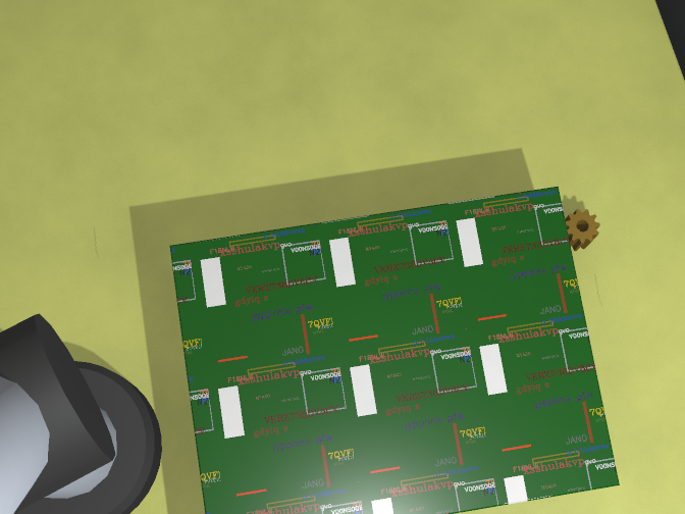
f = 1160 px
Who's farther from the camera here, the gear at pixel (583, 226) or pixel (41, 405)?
the gear at pixel (583, 226)

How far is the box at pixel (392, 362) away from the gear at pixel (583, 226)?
0.15 m

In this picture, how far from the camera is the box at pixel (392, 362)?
0.62 m

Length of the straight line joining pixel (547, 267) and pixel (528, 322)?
0.03 m

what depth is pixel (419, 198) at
0.69 m

